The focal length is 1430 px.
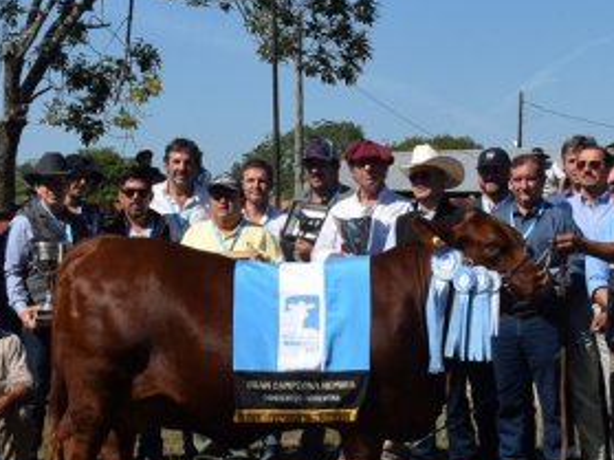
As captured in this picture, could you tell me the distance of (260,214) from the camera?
33.8 ft

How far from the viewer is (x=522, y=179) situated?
30.7ft

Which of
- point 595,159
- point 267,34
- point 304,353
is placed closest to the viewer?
point 304,353

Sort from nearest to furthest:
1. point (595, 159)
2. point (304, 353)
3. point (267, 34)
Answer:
point (304, 353)
point (595, 159)
point (267, 34)

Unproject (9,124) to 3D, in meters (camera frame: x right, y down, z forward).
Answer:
(-5.69, -2.02, 27.47)

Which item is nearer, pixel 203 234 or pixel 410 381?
pixel 410 381

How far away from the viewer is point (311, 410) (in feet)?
26.7

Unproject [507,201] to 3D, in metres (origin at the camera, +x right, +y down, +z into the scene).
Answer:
(1.35, -0.19, 9.69)

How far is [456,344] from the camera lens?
805 centimetres

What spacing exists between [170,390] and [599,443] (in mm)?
3088

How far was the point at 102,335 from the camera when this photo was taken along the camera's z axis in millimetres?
8372

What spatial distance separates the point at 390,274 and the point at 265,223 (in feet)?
7.09

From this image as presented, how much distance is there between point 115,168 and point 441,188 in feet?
121

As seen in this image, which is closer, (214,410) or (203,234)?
(214,410)

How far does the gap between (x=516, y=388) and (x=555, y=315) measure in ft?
1.84

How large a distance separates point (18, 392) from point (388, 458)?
2810 mm

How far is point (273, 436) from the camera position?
10627 millimetres

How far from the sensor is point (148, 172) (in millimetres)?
10229

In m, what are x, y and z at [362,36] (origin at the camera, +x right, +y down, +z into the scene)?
(1.06, -3.74, 27.79)

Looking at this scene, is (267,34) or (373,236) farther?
(267,34)

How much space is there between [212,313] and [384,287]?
1005 mm

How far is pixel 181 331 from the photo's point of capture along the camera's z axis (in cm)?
831

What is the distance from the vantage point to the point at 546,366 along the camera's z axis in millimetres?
9480
